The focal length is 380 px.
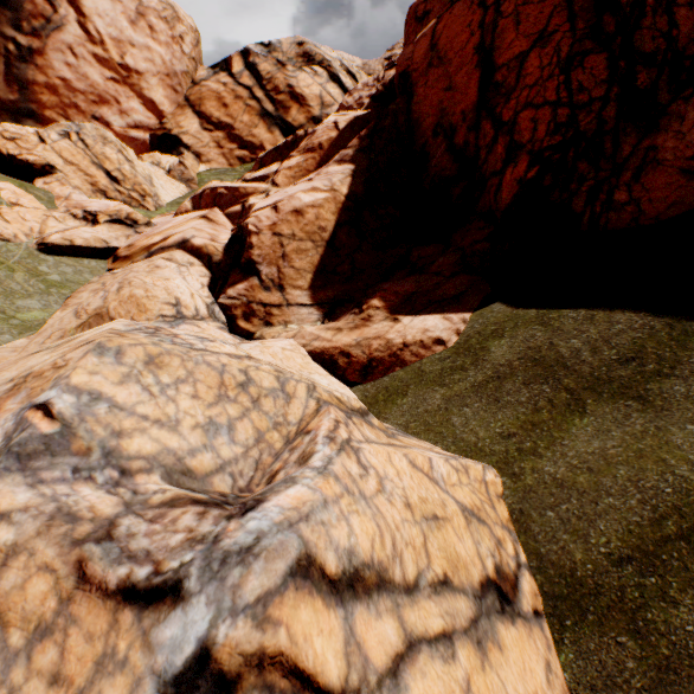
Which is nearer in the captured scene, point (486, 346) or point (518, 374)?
point (518, 374)

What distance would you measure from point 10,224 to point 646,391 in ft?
75.9

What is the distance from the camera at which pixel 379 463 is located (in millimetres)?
5267

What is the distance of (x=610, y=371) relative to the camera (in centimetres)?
902

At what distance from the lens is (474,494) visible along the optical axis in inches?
277

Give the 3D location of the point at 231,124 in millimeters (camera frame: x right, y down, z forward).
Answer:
(-11238, -21599, 36528)

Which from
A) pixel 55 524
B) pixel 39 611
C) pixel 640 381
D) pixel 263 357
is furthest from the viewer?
pixel 263 357

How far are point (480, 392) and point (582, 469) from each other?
289 cm

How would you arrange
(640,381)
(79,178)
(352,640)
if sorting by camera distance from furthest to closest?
(79,178)
(640,381)
(352,640)

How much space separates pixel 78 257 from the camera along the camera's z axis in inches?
665

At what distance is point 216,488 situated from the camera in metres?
4.37

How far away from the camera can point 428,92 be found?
57.9 feet

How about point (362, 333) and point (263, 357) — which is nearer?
point (263, 357)

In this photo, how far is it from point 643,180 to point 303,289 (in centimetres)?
1222

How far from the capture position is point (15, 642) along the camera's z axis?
8.22ft

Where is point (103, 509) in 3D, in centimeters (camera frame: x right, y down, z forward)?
(-213, 142, 331)

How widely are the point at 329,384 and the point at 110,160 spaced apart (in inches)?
925

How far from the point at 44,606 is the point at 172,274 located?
42.0 ft

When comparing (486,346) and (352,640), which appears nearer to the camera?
(352,640)

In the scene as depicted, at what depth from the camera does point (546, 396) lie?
9302 mm

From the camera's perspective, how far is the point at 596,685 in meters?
5.89

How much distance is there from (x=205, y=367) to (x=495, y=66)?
669 inches

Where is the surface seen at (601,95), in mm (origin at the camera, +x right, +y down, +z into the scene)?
(8683, -8611, 12963)
